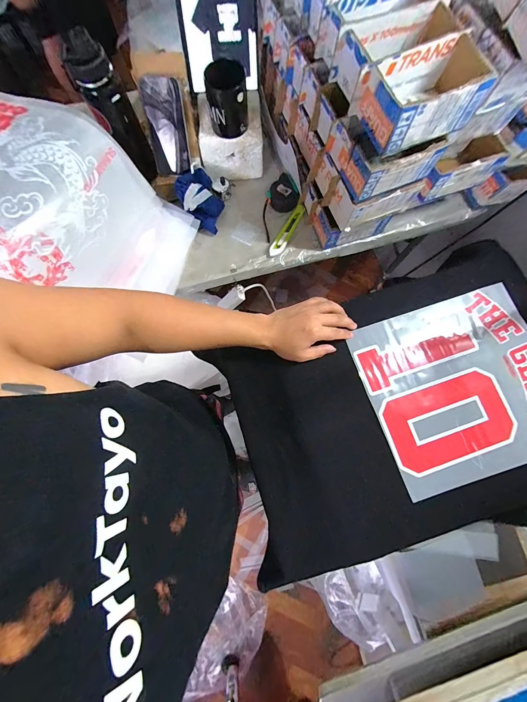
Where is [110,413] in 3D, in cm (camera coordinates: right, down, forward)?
(-12.3, 5.0, 22.7)

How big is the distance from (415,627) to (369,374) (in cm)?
46.3

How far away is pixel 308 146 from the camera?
62.9 cm

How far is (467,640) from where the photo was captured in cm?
43.8

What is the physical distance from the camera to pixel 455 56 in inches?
17.58

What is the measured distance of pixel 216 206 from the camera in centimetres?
70.0

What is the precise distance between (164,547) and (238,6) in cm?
95.6

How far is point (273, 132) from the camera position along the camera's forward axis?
2.513 feet

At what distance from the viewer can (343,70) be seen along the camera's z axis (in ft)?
1.568

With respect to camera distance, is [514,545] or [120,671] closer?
[120,671]

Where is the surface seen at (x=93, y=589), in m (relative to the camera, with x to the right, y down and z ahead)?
(-0.108, 0.152, 0.181)

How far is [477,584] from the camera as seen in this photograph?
539 mm

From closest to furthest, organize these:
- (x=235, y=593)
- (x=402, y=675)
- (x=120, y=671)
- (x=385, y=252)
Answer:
(x=120, y=671), (x=402, y=675), (x=235, y=593), (x=385, y=252)

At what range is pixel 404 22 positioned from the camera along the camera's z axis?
448mm

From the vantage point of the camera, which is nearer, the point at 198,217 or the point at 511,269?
the point at 511,269

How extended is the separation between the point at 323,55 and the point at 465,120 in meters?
0.271

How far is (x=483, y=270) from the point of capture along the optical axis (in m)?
0.545

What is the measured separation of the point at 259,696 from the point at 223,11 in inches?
88.28

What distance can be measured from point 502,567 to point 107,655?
0.708 m

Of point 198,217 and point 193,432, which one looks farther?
point 198,217

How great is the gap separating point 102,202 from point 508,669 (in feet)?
3.071

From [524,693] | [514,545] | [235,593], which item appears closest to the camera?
[524,693]

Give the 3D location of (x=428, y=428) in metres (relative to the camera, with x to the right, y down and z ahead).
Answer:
(0.281, 0.132, 0.484)
